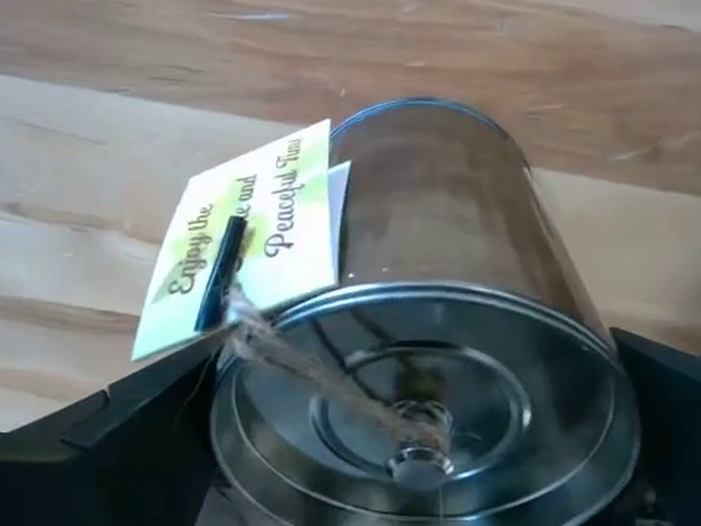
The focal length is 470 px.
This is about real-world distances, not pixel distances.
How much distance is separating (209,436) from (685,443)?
8.4 centimetres

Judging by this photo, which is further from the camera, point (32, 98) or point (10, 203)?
point (10, 203)

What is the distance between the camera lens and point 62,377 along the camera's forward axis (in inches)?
9.05

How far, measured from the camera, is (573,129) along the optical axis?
0.435 feet

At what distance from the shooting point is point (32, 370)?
22.9 centimetres

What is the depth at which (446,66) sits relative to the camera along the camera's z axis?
0.419ft

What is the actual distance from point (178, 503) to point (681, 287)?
16.8cm

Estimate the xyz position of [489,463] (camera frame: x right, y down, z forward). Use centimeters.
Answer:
(2.8, 4.0, 9.1)

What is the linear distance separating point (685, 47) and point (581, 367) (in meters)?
0.097

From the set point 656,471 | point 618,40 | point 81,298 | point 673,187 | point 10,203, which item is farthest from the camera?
point 81,298

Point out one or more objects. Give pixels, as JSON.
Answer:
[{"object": "printed paper tag", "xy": [251, 235]}]

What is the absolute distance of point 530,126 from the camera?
13.4 centimetres

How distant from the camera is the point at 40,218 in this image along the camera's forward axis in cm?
17.6

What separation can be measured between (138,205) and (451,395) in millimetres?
132

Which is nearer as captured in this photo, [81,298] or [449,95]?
[449,95]

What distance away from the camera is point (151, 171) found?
0.522ft

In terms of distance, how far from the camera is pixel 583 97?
0.417 ft

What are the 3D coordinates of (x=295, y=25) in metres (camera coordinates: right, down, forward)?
(-0.014, -0.063, 0.127)
